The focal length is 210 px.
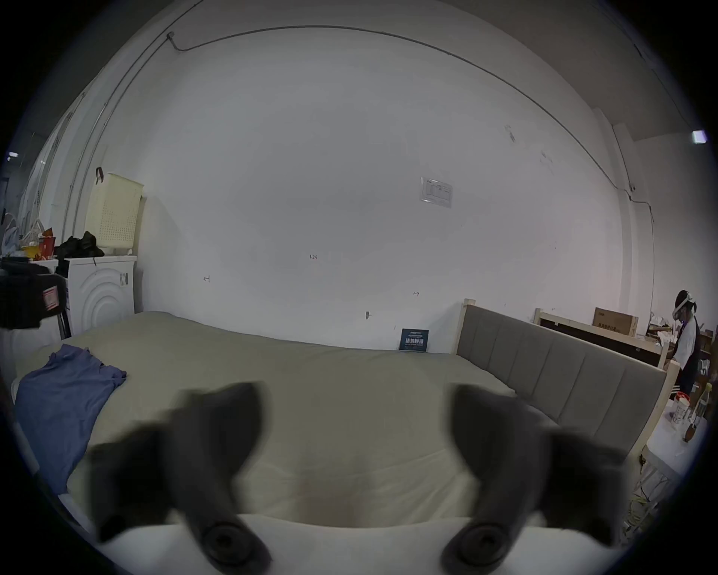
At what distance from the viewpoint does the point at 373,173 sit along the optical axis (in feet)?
3.63

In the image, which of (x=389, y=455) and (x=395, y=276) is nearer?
(x=389, y=455)

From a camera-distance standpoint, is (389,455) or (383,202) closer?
(389,455)

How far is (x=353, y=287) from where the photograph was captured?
116.2 centimetres

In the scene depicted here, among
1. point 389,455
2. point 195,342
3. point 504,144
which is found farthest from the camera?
point 504,144

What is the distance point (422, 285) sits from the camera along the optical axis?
47.64 inches

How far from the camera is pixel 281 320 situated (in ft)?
3.70

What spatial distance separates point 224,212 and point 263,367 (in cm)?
90.2

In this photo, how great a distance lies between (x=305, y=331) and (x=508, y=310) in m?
1.42

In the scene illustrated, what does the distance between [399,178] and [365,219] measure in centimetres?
33.4

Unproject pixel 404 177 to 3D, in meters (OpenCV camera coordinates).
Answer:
(0.268, -0.655, 1.131)

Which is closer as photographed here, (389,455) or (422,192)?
(389,455)

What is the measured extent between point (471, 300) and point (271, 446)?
123.2cm

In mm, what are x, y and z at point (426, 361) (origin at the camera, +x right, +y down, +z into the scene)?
(352, 383, 1027)

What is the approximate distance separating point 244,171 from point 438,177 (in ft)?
3.87

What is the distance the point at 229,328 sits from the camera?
109.5 cm

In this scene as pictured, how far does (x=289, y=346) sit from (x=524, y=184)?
2.02 meters

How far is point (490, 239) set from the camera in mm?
1232

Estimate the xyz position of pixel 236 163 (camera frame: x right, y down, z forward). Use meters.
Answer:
(-0.742, -0.756, 1.002)

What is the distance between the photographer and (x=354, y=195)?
3.646 ft

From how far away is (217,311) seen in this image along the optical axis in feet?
3.53

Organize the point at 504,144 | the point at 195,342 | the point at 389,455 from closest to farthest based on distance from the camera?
the point at 389,455 < the point at 195,342 < the point at 504,144

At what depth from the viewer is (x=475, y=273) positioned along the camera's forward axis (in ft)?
4.07
